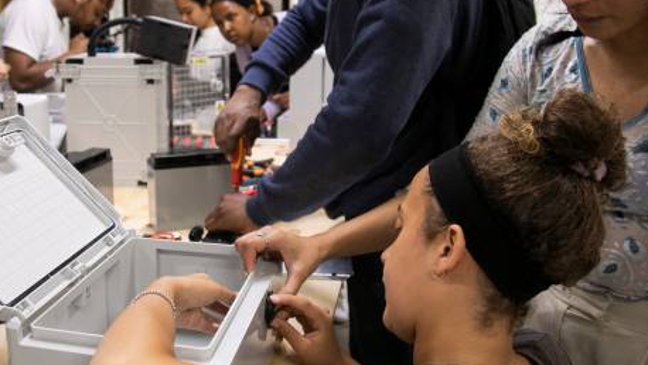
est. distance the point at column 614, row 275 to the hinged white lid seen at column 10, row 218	81.5 centimeters.
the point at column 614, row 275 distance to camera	112.0 centimeters.
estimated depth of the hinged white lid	117.6 centimeters.
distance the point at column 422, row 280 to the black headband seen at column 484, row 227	11.1 centimeters.
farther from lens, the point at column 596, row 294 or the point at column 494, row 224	The point at column 596, row 294.
